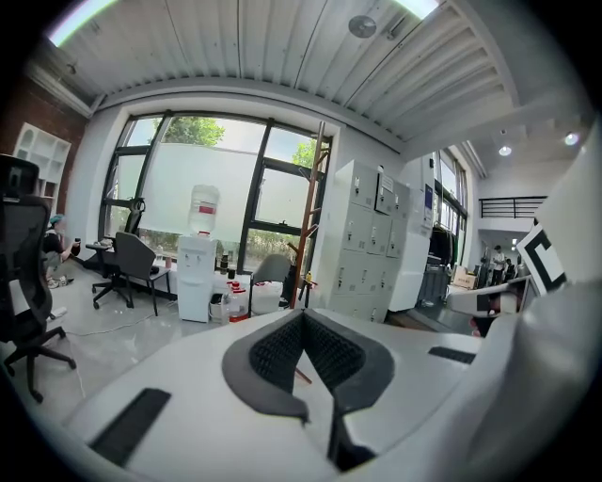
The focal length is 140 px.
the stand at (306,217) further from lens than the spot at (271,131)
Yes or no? no
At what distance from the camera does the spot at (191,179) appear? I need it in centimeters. ~150.2 centimeters
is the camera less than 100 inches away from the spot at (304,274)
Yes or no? yes
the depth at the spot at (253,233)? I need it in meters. ~1.771 meters
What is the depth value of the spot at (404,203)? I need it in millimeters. ~1459 millimeters
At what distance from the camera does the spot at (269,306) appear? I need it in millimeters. ~1030 millimeters
